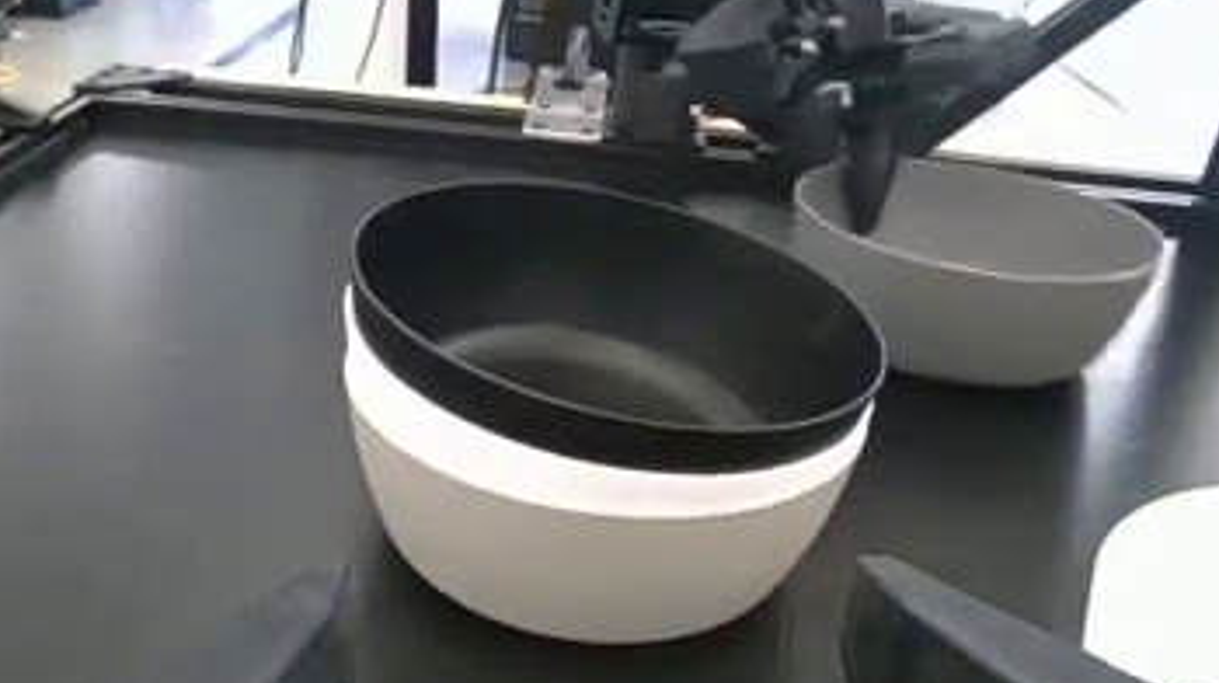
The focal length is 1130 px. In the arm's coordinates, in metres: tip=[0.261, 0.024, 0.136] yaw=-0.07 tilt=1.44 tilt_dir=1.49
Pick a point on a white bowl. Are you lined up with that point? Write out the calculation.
White bowl: pixel (579, 496)
Spot straight below the gripper: below the picture
Offset right in the picture: about 0.014 m
Offset up in the picture: about 0.159 m
Picture right, in the arm's axes = (cos(yaw), sin(yaw)) = (cos(-0.07), sin(-0.07)) = (0.998, -0.070)
Picture up, in the arm's axes = (-sin(yaw), cos(yaw)) = (0.070, 0.998)
Move = offset right * picture right + offset up * picture up = 0.014 * (0.998, -0.070) + 0.159 * (0.070, 0.998) = (0.025, 0.158) m
New position = tip + move = (0.261, 0.024) + (0.025, 0.158) = (0.286, 0.182) m
Distance to move = sqrt(0.025^2 + 0.158^2) = 0.160 m
Lined up (within 0.02 m)? 0.160 >= 0.02, so no
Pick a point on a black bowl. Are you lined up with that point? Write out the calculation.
Black bowl: pixel (597, 325)
Spot straight below the gripper: below the picture
Offset right in the picture: about 0.030 m
Offset up in the picture: about 0.305 m
Picture right, in the arm's axes = (cos(yaw), sin(yaw)) = (cos(-0.07), sin(-0.07)) = (0.998, -0.070)
Picture up, in the arm's axes = (-sin(yaw), cos(yaw)) = (0.070, 0.998)
Move = offset right * picture right + offset up * picture up = 0.030 * (0.998, -0.070) + 0.305 * (0.070, 0.998) = (0.051, 0.302) m
New position = tip + move = (0.261, 0.024) + (0.051, 0.302) = (0.312, 0.326) m
Distance to move = sqrt(0.051^2 + 0.302^2) = 0.306 m
Lined up (within 0.02 m)? 0.306 >= 0.02, so no
